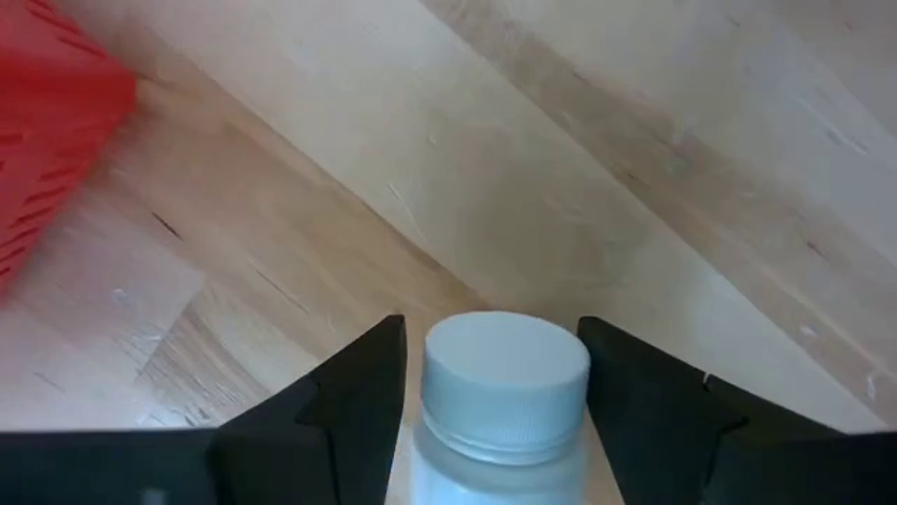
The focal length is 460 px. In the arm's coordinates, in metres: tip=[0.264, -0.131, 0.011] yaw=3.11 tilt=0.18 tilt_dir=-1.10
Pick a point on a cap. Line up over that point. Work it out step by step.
Cap: at (506, 357)
Where the gripper would land: (494, 336)
Error right in the picture: about 0.002 m
Error up in the picture: about 0.003 m
Picture right, in the arm's axes = (cos(yaw), sin(yaw)) = (cos(3.11), sin(3.11)) = (-1.000, 0.032)
Picture up, in the arm's axes = (-sin(yaw), cos(yaw)) = (-0.032, -1.000)
Move = error right * picture right + error up * picture up = 0.002 * (-1.000, 0.032) + 0.003 * (-0.032, -1.000) = (-0.002, -0.003) m
Goal = tip + move = (0.264, -0.131) + (-0.002, -0.003) = (0.262, -0.134) m
Length of the move = sqrt((-0.002)^2 + (-0.003)^2) = 0.004 m
Lined up before moving (within 0.02 m)? 0.004 < 0.02, so yes
